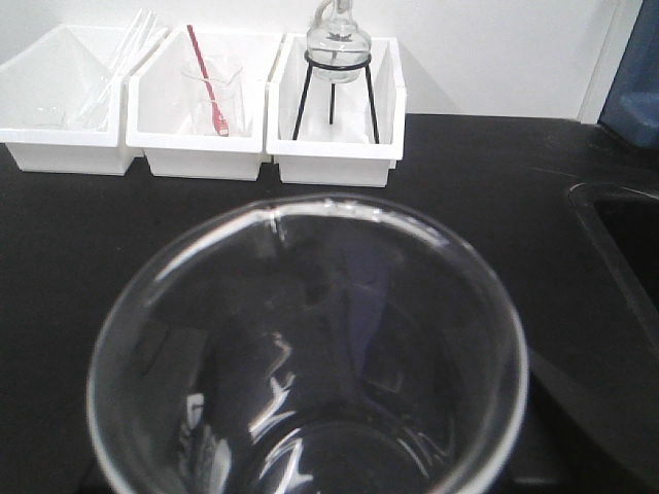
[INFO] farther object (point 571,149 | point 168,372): Point 571,149
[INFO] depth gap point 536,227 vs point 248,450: 0.44 m
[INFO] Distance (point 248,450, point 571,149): 0.70 m
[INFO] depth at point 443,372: 0.11 m
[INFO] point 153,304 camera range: 0.10 m
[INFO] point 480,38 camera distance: 0.71 m
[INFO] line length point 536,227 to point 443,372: 0.50 m
